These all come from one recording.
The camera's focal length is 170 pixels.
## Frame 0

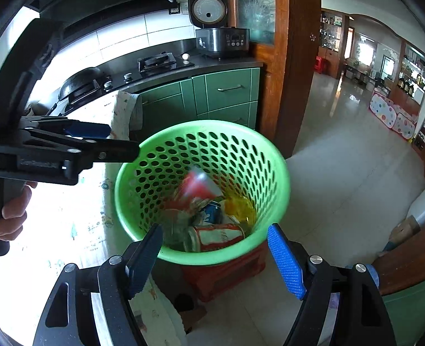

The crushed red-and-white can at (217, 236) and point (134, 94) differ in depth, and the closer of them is the crushed red-and-white can at (217, 236).
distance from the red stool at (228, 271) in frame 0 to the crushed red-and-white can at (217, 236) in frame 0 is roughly 196 mm
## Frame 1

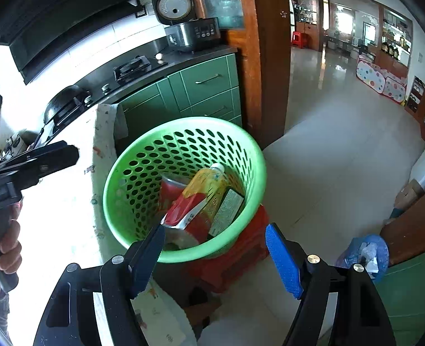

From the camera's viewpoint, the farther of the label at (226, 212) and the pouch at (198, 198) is the label.
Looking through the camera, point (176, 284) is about 769 mm away.
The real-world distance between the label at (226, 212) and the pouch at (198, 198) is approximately 79 mm.
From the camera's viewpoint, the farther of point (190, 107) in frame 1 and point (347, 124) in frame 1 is point (347, 124) in frame 1.
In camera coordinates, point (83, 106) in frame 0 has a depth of 509 mm.
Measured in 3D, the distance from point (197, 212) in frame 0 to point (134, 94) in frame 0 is 539 mm.
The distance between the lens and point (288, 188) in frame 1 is 1046 mm.
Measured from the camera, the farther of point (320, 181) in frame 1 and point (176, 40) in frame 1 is point (320, 181) in frame 1.
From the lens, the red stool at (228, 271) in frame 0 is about 420 mm away.
